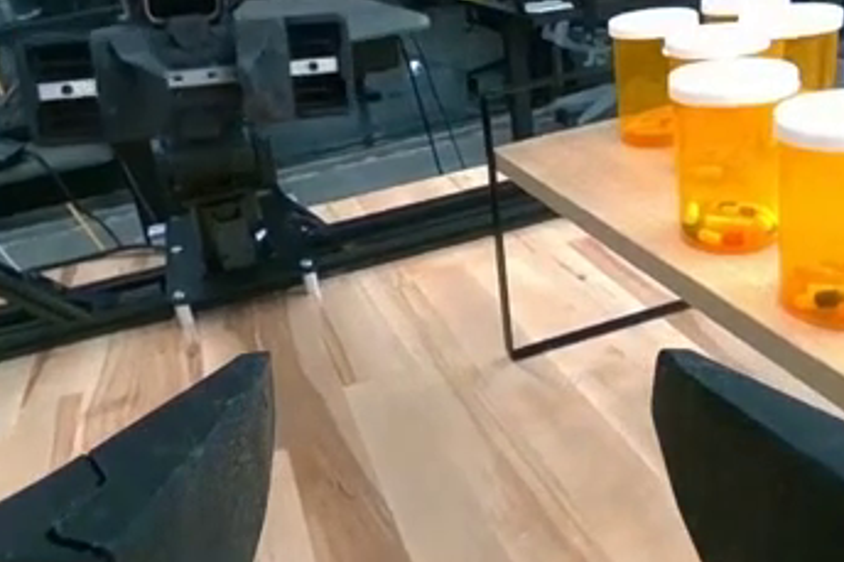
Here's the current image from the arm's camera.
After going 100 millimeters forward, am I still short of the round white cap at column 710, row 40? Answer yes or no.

yes

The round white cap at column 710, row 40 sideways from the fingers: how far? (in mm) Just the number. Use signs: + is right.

134

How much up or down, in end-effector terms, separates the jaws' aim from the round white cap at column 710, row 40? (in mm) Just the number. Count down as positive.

-15

